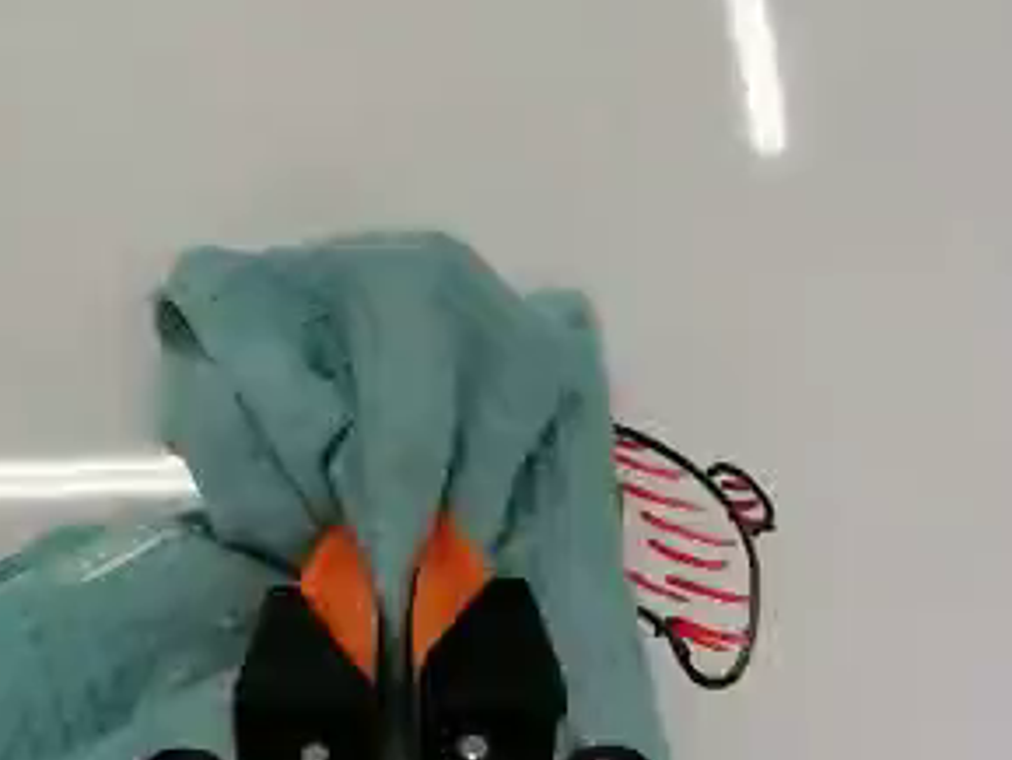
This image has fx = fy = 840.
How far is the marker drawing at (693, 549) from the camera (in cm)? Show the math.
True span ≈ 5.4 cm
Edge pixels: (693, 467), (693, 684)
Span in the image = 684 − 467 = 217 px
Distance from the camera = focal length × true span ÷ span in the image = 840 × 5.4 ÷ 217 = 20.9 cm
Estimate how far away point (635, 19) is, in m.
0.252
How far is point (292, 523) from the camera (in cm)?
19.3
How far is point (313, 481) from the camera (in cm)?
19.0
